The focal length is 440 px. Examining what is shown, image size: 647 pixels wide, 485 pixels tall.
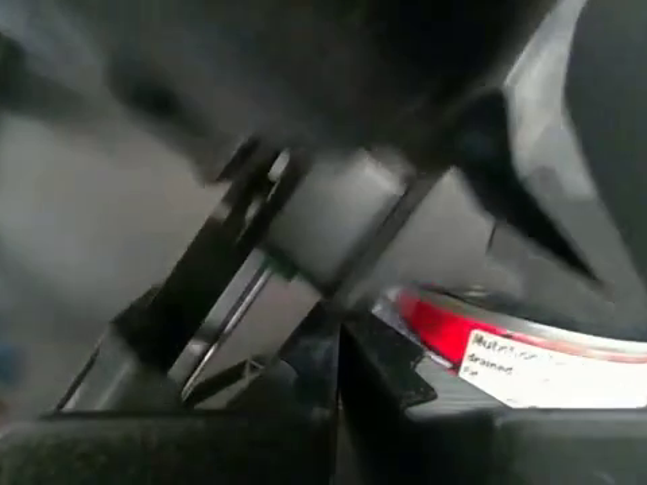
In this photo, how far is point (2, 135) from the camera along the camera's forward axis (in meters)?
0.340

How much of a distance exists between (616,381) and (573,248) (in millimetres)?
37

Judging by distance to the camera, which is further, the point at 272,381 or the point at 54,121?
the point at 54,121

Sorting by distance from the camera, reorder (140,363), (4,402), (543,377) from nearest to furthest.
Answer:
(140,363) → (543,377) → (4,402)

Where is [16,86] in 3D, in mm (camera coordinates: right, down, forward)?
(-243, -123, 329)

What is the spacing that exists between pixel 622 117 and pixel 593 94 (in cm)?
1.4

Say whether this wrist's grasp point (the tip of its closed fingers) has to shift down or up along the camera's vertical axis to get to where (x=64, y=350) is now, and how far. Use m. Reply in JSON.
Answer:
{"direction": "down", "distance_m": 0.064}

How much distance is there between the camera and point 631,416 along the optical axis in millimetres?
37

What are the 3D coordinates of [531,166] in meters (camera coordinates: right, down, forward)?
(0.042, -0.015, 0.091)

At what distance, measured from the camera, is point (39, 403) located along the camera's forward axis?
0.338 meters

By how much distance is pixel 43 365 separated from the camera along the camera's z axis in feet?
1.094

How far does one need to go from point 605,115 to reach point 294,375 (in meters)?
0.171

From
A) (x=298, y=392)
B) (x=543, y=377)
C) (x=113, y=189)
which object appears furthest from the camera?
(x=113, y=189)

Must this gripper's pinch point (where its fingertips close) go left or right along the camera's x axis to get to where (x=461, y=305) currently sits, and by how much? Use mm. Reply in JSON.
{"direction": "right", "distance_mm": 29}

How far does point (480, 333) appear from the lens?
0.106 metres

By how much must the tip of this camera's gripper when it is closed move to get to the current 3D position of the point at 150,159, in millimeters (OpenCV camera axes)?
(-115, -72, 165)

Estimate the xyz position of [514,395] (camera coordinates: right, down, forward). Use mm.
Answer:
(45, 37, 107)

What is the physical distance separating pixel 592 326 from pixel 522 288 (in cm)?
2.2

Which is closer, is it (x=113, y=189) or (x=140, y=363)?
(x=140, y=363)

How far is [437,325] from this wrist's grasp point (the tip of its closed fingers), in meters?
0.024

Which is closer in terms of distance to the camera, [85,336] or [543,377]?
[543,377]

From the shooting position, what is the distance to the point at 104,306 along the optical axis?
299mm

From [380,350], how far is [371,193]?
0.097 ft

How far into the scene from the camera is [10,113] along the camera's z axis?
33.4 centimetres

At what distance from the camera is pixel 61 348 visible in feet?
1.058

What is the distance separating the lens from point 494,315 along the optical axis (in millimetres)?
104
